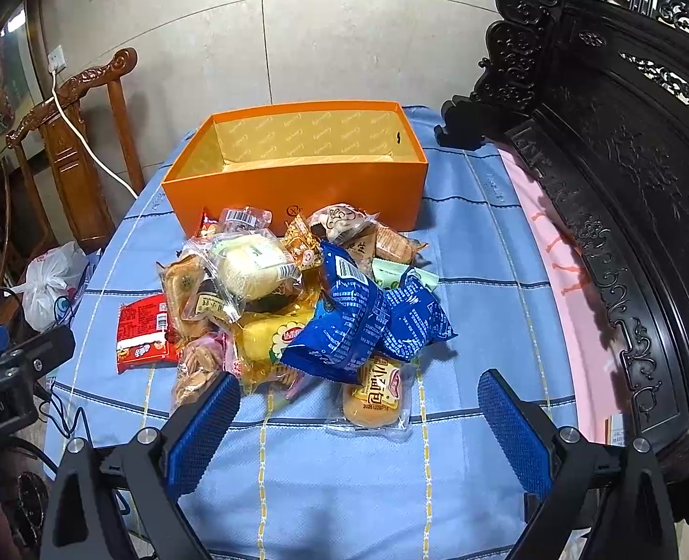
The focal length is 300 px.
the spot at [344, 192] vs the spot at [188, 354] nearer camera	spot at [188, 354]
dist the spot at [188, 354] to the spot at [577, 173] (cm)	60
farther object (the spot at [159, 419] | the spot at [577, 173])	spot at [577, 173]
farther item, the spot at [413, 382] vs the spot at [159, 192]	spot at [159, 192]
